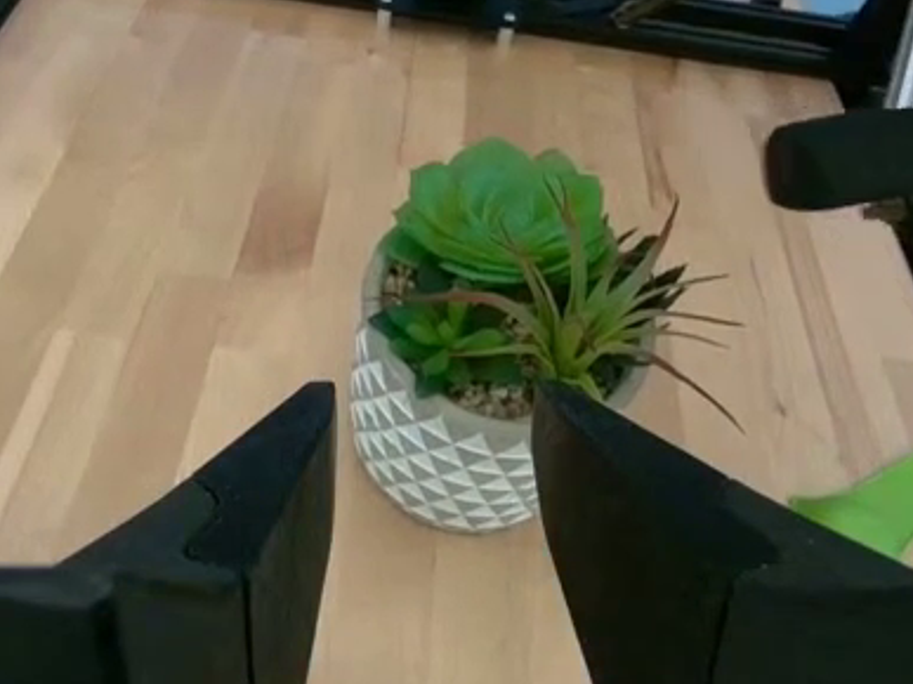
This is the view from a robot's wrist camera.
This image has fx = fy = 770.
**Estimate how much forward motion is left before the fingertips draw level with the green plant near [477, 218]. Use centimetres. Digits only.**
21.7

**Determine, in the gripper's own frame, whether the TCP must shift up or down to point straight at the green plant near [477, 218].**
down

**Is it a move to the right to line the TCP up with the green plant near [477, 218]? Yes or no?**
Yes

